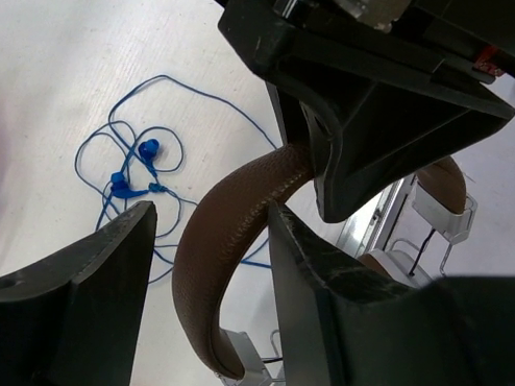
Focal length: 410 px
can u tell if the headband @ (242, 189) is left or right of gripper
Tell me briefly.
Right for the headband @ (242, 189).
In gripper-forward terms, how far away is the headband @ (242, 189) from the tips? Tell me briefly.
0.4in more.
